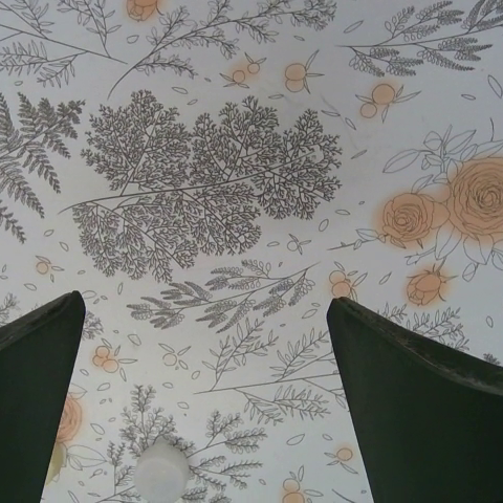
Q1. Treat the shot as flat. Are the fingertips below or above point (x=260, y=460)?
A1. above

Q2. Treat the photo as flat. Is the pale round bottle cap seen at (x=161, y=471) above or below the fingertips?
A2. below

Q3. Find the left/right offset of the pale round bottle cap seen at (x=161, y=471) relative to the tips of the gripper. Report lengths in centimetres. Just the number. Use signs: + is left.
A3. +2.6

